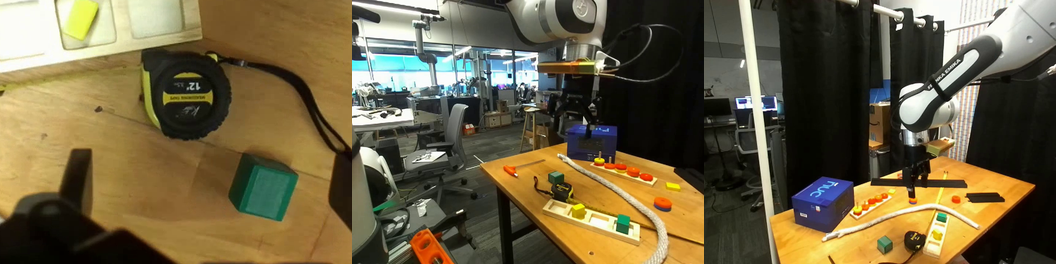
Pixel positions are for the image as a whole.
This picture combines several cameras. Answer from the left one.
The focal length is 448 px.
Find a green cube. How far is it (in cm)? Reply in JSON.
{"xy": [264, 188], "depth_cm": 33.0}
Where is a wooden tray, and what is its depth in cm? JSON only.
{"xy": [42, 58], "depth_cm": 31.8}
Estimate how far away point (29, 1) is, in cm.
31.4
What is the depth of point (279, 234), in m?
0.369
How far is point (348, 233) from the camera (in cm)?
37.2
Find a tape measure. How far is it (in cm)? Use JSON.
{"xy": [187, 94], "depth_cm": 30.4}
